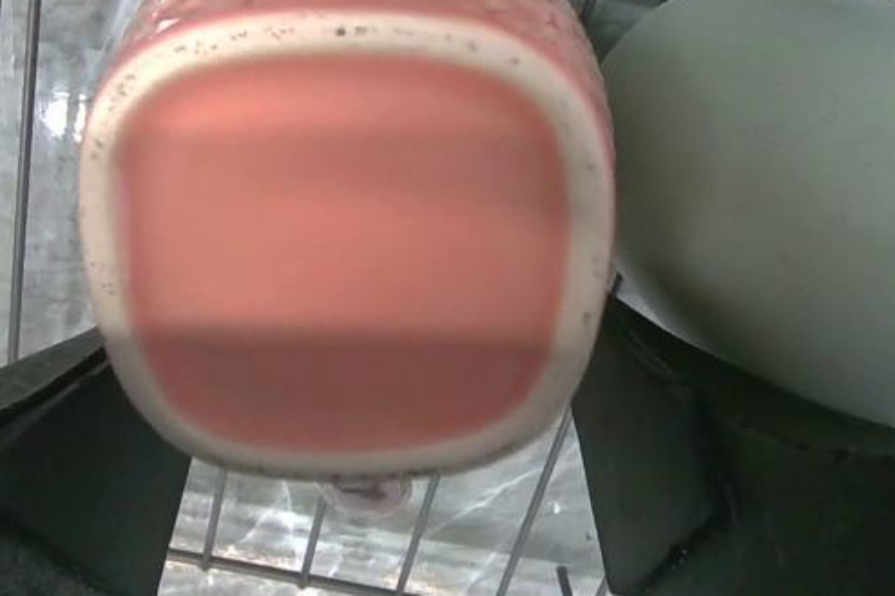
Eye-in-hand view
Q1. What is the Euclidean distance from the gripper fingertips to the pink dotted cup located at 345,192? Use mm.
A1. ~83 millimetres

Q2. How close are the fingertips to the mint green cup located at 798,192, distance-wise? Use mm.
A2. ~82 millimetres

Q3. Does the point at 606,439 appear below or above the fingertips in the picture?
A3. below

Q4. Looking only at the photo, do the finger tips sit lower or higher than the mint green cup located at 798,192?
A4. lower

